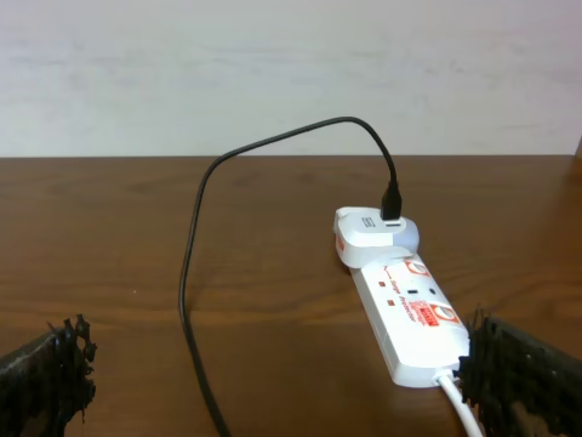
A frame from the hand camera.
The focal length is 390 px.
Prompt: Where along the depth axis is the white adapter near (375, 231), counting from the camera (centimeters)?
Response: 34.9 cm

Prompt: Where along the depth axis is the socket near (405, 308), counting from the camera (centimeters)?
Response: 31.0 cm

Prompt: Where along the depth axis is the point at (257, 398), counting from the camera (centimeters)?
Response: 26.5 cm

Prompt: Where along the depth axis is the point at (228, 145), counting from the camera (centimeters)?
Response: 61.3 cm

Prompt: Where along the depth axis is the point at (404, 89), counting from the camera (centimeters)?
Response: 60.0 cm

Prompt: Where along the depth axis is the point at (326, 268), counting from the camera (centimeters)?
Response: 38.9 cm

